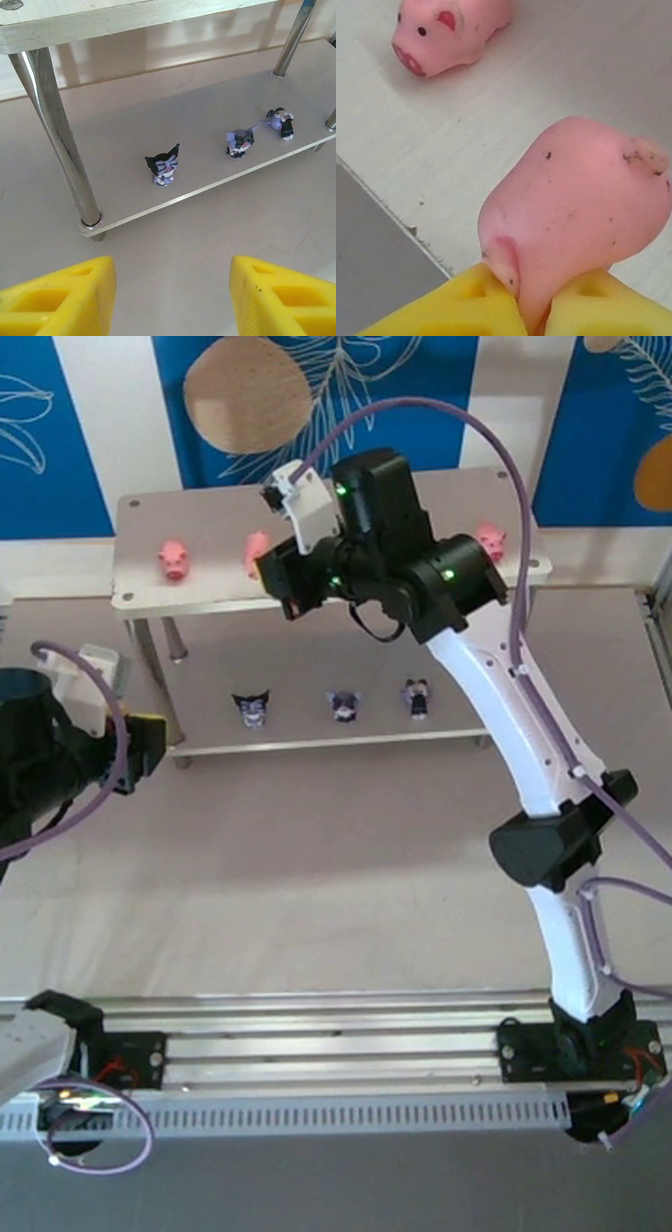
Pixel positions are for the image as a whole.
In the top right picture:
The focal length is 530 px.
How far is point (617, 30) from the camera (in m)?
0.182
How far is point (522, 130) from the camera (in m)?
0.164
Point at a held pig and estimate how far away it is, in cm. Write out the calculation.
Pixel: (578, 212)
Edges: (493, 272), (651, 142)
Apparent span = √((651 - 493)² + (272 - 142)²) = 205 px
Physical span ≈ 3.1 cm
Distance = focal length · physical span / apparent span = 530 · 3.1 / 205 = 8.0 cm
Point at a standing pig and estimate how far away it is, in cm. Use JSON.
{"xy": [453, 20], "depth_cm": 16.7}
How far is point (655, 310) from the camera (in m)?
0.074
